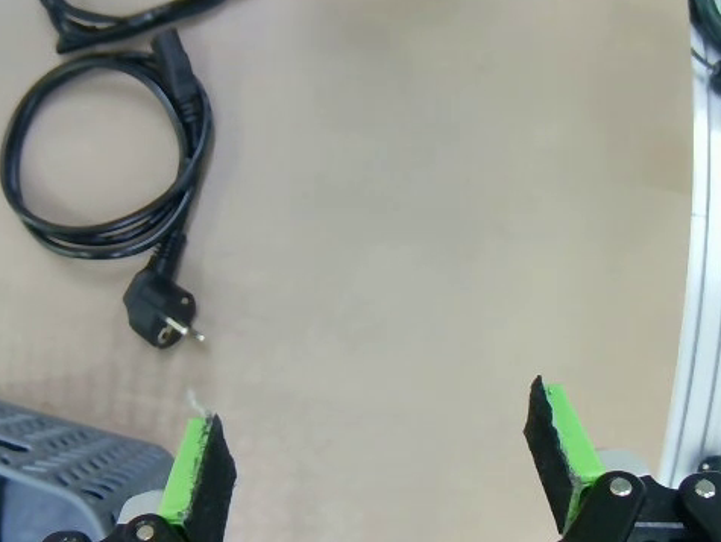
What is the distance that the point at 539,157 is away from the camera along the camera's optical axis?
1.076ft

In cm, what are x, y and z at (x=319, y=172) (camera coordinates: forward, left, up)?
(33.0, 2.5, 6.0)

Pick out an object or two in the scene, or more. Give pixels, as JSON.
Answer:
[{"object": "coiled black plug-ended cable", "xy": [195, 148]}]

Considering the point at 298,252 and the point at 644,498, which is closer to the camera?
the point at 644,498

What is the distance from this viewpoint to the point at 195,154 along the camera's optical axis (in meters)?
0.32

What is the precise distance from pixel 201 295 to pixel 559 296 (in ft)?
0.72

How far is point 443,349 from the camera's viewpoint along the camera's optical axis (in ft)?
1.05

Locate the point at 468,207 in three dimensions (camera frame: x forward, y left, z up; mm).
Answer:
(327, -65, 39)

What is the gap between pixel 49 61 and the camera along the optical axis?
0.34 m

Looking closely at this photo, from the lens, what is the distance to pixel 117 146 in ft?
1.09

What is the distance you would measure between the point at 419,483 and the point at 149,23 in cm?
34.2

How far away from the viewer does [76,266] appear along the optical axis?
0.33m

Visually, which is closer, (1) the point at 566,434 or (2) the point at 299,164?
(1) the point at 566,434

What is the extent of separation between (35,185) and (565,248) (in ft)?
1.16

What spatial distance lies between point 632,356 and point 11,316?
41.6 centimetres

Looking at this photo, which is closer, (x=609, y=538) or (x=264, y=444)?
(x=609, y=538)

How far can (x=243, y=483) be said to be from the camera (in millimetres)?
318

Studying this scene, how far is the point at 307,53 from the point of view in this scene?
1.098 ft
